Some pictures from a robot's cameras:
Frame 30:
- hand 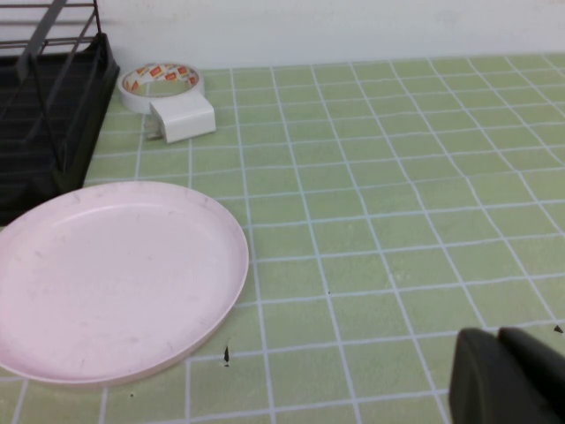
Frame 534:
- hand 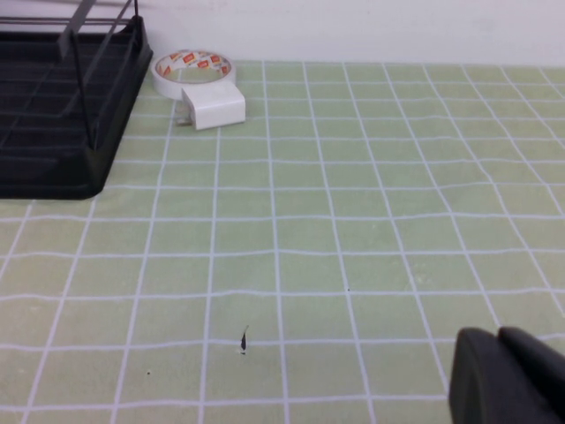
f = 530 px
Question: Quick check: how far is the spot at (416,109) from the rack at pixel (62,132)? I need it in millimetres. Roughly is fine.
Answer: 352 mm.

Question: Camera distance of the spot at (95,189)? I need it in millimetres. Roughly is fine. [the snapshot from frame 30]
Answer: 434 mm.

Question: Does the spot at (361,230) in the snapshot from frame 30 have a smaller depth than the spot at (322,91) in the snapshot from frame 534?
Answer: Yes.

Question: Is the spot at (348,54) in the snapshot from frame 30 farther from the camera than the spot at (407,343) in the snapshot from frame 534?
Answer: Yes.

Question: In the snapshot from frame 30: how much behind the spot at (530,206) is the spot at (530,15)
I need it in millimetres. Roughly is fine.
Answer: 204 mm.

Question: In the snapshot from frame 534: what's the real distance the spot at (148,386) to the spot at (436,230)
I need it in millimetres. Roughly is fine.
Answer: 248 mm.

